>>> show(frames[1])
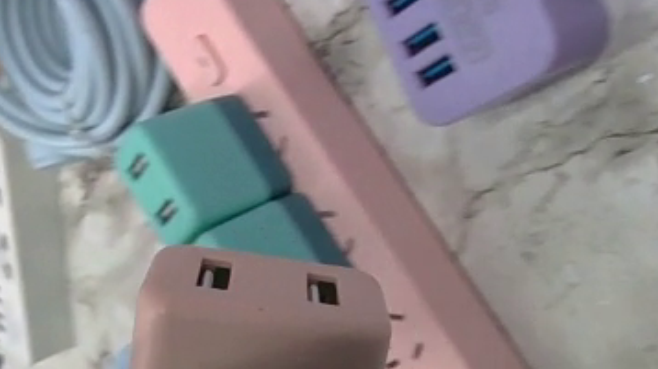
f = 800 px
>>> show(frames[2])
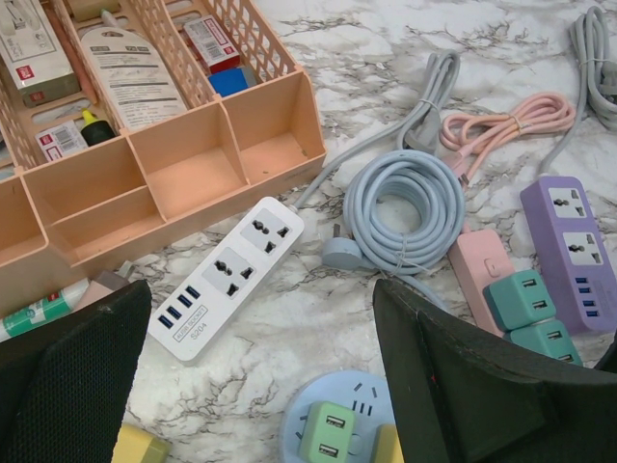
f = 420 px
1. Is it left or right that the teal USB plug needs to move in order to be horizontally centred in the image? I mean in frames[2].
left
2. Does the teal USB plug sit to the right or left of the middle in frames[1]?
left
